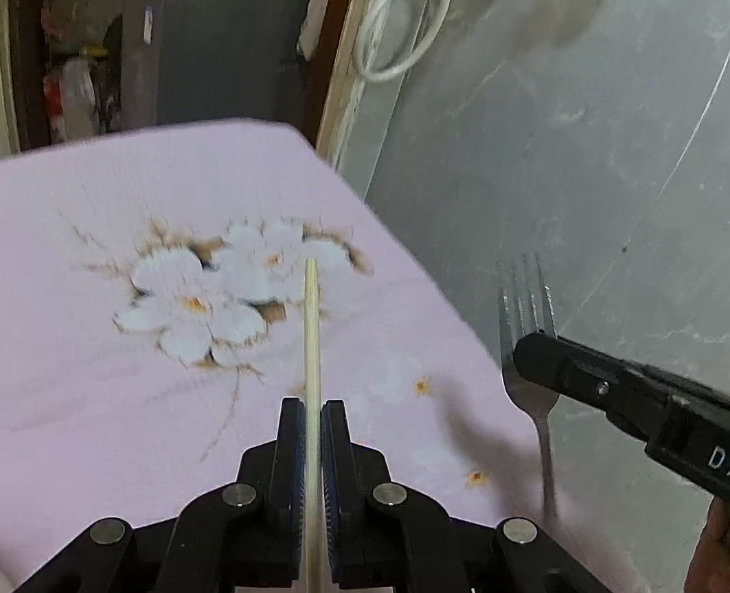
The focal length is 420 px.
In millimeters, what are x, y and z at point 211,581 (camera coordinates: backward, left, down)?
(-52, 23, 45)

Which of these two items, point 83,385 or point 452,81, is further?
point 452,81

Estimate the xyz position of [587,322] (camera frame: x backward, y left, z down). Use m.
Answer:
(-0.649, -0.381, 0.043)

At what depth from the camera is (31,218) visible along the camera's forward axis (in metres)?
0.250

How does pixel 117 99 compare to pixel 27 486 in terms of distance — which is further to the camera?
pixel 117 99

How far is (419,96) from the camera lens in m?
0.843

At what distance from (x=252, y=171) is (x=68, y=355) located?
237 millimetres

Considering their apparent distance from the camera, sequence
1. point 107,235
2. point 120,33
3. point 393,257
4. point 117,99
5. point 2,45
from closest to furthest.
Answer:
point 107,235
point 393,257
point 2,45
point 120,33
point 117,99

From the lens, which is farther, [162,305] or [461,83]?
[461,83]

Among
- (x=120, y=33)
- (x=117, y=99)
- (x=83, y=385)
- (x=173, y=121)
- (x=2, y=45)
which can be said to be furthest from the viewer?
(x=117, y=99)

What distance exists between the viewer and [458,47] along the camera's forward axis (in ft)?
2.349

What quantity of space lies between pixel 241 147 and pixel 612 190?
537 millimetres

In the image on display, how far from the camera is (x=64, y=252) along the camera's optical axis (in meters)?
0.244

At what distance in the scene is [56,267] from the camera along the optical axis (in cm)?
23.3

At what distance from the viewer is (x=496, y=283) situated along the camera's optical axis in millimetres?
806

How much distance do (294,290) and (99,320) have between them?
130mm

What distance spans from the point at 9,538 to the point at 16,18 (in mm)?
1434

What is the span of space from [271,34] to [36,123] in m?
0.868

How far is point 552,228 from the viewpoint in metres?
0.672

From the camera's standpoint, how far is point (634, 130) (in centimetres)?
50.1

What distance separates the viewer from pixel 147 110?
102.2 centimetres

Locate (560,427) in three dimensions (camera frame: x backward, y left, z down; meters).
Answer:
(-0.727, -0.384, 0.247)

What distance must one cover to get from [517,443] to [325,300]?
0.519 ft
